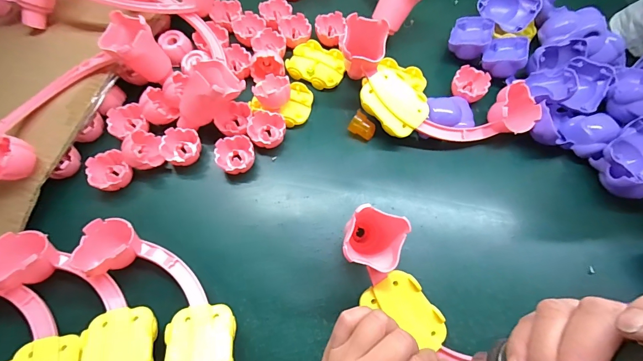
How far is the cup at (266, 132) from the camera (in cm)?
45.0
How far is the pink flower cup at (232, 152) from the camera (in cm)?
43.3
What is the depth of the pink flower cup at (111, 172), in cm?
42.4
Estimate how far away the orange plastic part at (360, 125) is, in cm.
45.1
